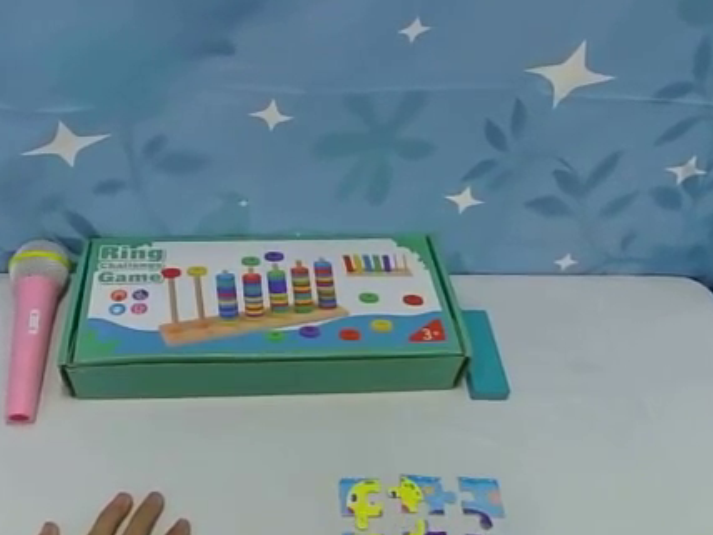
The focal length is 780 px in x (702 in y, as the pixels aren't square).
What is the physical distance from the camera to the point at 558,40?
0.560 metres

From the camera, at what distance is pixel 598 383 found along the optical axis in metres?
0.686

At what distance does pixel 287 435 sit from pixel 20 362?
0.717 feet

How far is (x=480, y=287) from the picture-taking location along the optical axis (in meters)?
0.753

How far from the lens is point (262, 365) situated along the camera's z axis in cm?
61.7

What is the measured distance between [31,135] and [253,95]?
0.563ft

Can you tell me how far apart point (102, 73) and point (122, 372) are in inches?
9.81

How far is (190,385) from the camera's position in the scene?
23.88 inches

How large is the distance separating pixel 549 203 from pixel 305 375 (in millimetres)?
271

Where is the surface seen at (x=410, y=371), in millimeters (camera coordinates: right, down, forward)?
(41, 90, 640)

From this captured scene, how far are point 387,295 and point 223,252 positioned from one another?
5.82 inches

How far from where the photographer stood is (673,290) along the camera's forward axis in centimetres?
77.5

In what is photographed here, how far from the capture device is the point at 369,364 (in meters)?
0.634

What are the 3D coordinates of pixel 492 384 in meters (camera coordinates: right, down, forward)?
(0.108, 0.104, 0.665)

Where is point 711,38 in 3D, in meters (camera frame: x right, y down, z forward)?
(0.249, -0.180, 0.565)

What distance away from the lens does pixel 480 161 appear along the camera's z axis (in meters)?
0.655

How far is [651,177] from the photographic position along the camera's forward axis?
2.217 ft

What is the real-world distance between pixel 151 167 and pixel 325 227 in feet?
0.551
